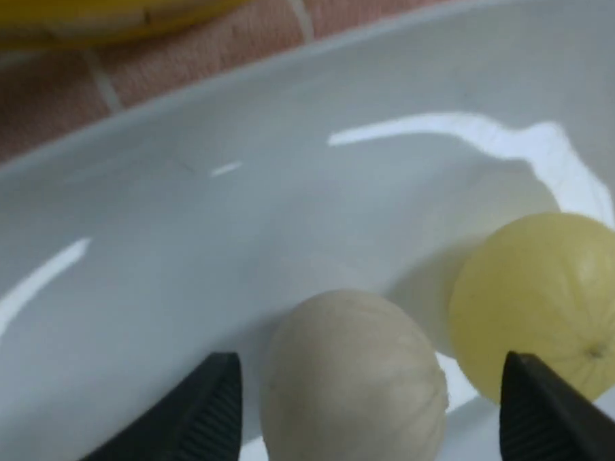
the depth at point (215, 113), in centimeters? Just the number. 14.6
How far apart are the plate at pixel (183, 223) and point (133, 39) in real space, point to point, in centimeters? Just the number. 4.3
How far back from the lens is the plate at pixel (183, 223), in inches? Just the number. 5.8
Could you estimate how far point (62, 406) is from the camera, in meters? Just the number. 0.150
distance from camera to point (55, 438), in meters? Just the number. 0.152
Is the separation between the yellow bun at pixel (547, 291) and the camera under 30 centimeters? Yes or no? yes
